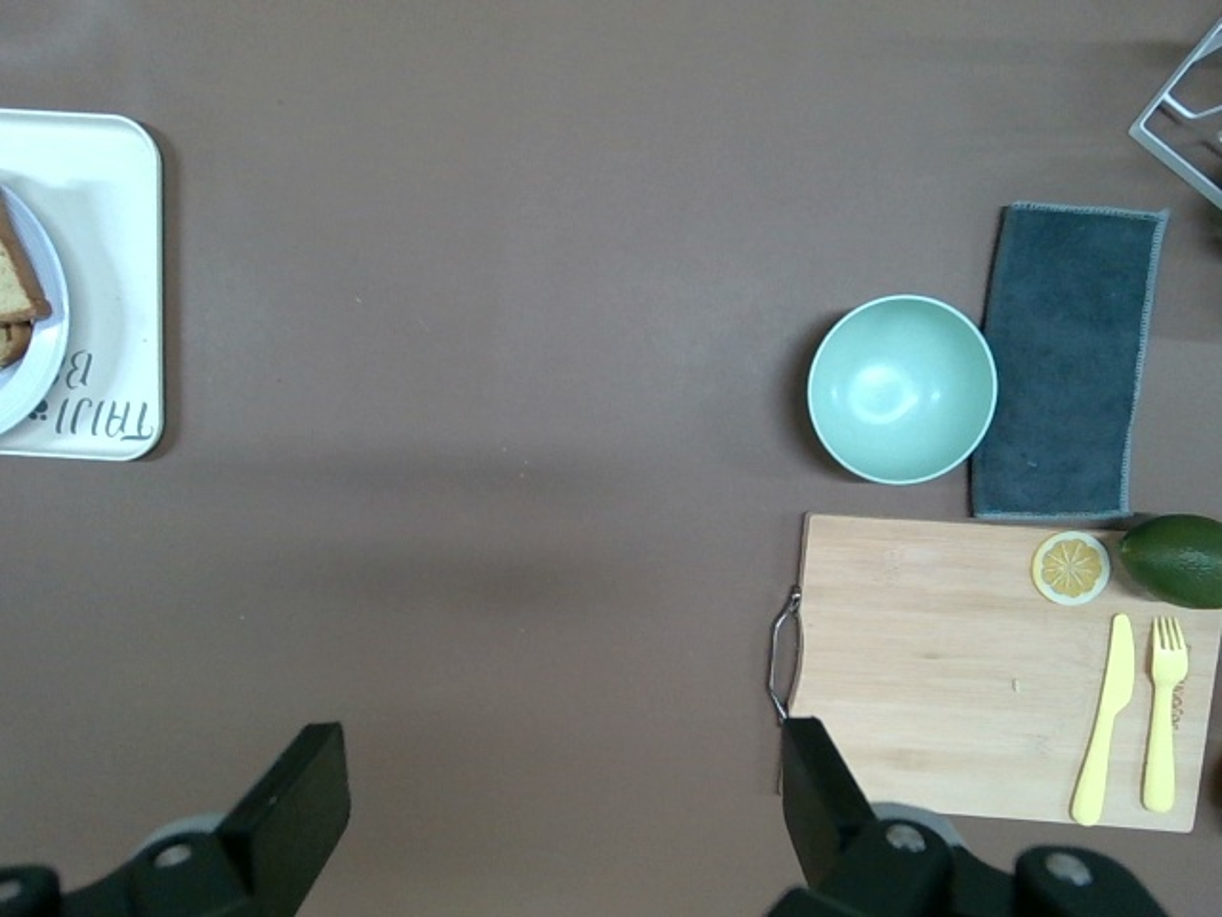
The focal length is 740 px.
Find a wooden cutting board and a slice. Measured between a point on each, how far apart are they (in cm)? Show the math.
Wooden cutting board: at (951, 682), depth ≈ 58.1 cm
Slice: at (1072, 568), depth ≈ 56.7 cm
Offset across the image ≈ 12.7 cm
Depth offset = 58.1 - 56.7 = 1.4 cm
Straight-line distance = √(offset across the image² + depth offset²) = √(12.7² + 1.4²) = 12.8 cm
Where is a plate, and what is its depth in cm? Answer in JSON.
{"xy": [27, 381], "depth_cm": 58.6}
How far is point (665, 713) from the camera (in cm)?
60.0
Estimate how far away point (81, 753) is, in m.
0.62
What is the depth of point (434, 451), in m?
0.59
